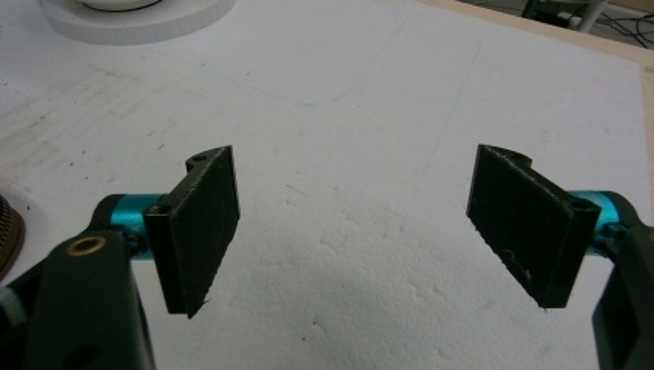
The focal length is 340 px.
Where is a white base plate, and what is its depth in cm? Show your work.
Pixel: (155, 23)
Edges: (50, 22), (212, 22)
Size in the image = 212 - 50 = 162 px
True size: about 12.9 cm
Depth = focal length * true size / size in the image = 340 * 12.9 / 162 = 27.1 cm
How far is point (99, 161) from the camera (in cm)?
19.3
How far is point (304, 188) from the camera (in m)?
0.184
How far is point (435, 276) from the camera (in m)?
0.154
